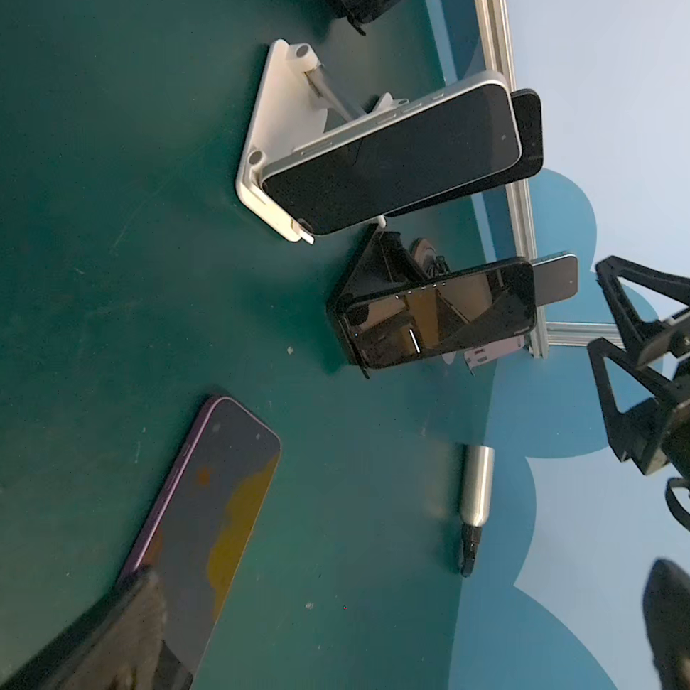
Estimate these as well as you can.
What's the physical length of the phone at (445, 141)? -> Around 14.5 centimetres, longest side.
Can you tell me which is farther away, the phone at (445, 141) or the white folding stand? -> The more distant is the white folding stand.
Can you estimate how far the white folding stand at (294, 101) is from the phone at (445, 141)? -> ~11.0 centimetres
